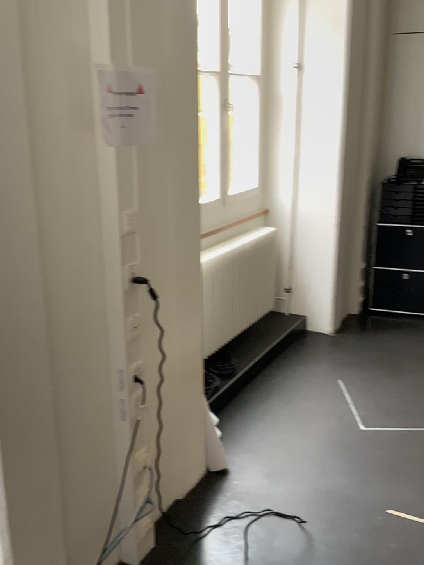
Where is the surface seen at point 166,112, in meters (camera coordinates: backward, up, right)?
(-2.27, 0.61, -0.17)

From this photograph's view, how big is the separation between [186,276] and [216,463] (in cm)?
96

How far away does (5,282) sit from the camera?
5.32 ft

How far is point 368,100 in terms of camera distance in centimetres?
488

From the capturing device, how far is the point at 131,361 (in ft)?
7.39

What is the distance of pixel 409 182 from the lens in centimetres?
499

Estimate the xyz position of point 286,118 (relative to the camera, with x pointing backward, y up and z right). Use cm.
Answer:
(-436, 113, 51)

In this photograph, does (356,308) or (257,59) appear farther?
(356,308)

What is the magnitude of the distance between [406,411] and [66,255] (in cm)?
234

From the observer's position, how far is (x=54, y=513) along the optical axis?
1.95 metres

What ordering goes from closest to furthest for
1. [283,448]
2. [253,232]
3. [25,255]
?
[25,255], [283,448], [253,232]

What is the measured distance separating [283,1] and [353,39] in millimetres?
553

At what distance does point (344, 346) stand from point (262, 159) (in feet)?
4.75

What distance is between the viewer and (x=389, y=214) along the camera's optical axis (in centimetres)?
500

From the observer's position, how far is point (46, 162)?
1780 millimetres

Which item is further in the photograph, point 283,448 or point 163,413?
point 283,448

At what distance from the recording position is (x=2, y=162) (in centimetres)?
157

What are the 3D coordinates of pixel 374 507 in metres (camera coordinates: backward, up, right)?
(-2.62, -0.94, 0.68)

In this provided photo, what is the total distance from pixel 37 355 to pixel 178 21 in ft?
4.24

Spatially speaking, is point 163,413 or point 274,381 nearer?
point 163,413

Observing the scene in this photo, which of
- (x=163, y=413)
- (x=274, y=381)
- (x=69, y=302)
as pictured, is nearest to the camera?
(x=69, y=302)

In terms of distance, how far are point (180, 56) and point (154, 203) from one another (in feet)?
1.77

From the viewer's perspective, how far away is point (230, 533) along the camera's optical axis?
2.45m
